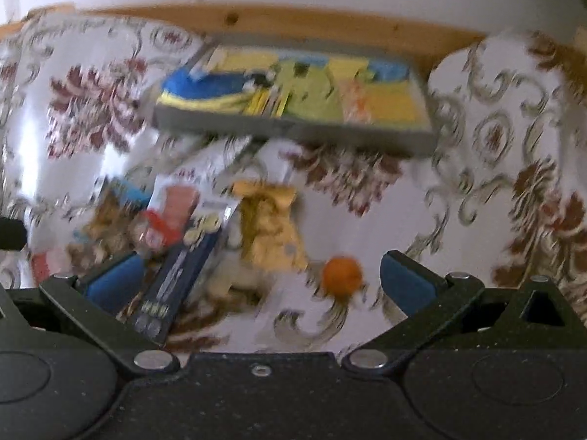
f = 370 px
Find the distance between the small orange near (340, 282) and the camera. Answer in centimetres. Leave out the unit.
29.4
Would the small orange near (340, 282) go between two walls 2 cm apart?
no
